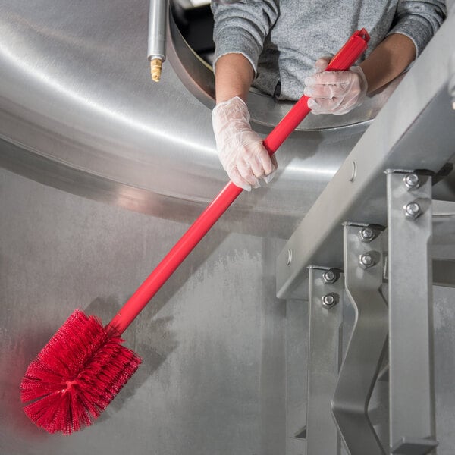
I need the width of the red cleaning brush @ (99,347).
0.4 feet.
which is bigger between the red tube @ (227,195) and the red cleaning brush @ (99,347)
The red cleaning brush.
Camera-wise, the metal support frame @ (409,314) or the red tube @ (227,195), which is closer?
The metal support frame.
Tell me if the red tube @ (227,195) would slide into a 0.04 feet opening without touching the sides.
No.
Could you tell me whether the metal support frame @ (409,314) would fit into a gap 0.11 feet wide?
No.
